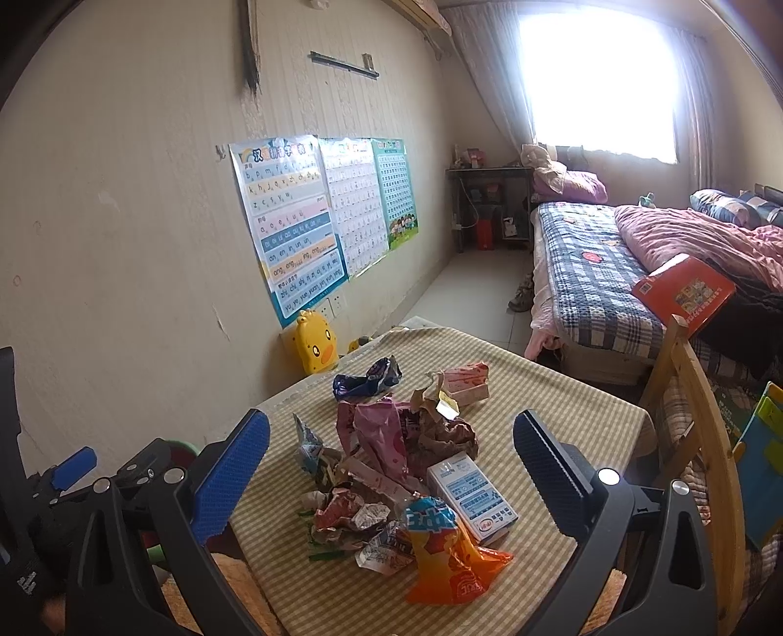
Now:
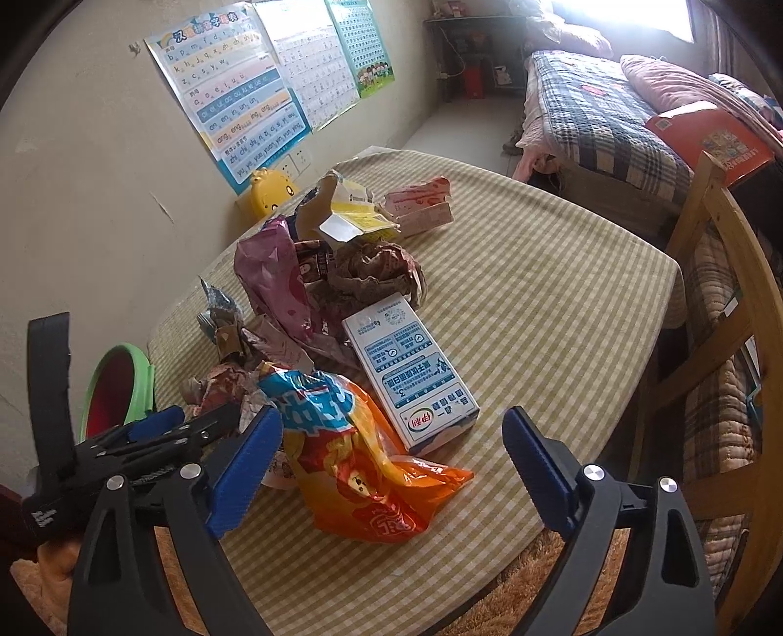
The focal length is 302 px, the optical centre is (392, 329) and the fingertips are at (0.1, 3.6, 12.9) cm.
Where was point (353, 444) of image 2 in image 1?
[458, 536]
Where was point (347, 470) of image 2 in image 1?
[453, 551]
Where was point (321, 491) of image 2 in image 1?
[435, 565]
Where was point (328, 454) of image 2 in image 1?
[446, 541]
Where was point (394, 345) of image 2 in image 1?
[465, 484]
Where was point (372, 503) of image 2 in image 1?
[463, 571]
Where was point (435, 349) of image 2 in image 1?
[490, 486]
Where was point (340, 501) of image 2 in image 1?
[445, 570]
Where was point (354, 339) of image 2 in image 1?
[438, 480]
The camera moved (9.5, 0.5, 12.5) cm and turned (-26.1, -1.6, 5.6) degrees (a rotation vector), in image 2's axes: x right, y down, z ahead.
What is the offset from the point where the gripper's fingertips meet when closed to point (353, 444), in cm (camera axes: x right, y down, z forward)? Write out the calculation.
Match in image 1: (458, 536)
Lens distortion: too large to triangulate
Estimated depth ≈ 14.2 cm
Right of the camera ≈ -1.9 cm
Down from the camera ≈ 5.7 cm
From the fingertips = (right, down, depth) - fingertips = (-1.9, 5.7, 14.2) - (0.1, 3.6, 12.9) = (-2.0, 2.1, 1.3) cm
Between the fingers? no
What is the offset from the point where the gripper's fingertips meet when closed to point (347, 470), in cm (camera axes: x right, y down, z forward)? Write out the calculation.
Match in image 1: (453, 551)
Lens distortion: too large to triangulate
Estimated depth ≈ 13.9 cm
Right of the camera ≈ -2.3 cm
Down from the camera ≈ 7.1 cm
From the fingertips = (right, down, depth) - fingertips = (-2.3, 7.1, 13.9) - (0.1, 3.6, 12.9) = (-2.4, 3.5, 1.0) cm
Between the fingers? no
